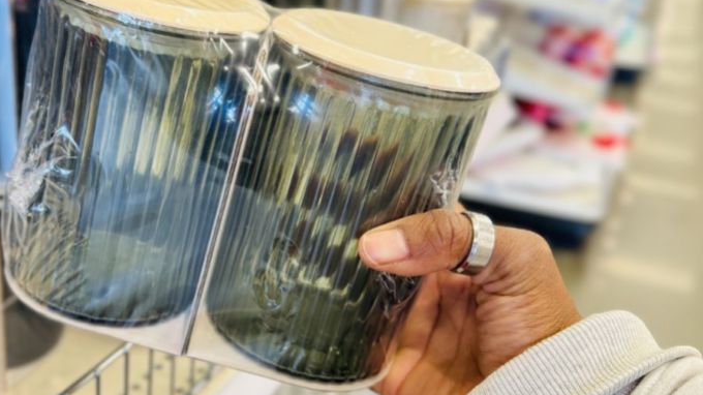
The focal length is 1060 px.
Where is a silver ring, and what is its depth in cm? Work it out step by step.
Pixel: (478, 245)
Edge pixels: (470, 274), (485, 216)
Size in the image = sqrt((485 - 470)^2 + (274 - 216)^2) = 60 px
Physical size ≈ 2.2 cm
Distance = focal length * physical size / size in the image = 1060 * 2.2 / 60 = 38.9 cm
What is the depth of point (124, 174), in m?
0.38
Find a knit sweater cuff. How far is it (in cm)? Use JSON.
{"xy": [550, 388], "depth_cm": 39.0}
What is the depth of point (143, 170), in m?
0.38
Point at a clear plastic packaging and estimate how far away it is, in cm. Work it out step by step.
Pixel: (226, 168)
Edge pixels: (24, 139), (454, 196)
Size in the image = sqrt((454 - 24)^2 + (196 - 139)^2) = 434 px
Physical size ≈ 15.4 cm
Distance = focal length * physical size / size in the image = 1060 * 15.4 / 434 = 37.6 cm
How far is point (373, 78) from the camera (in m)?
0.35
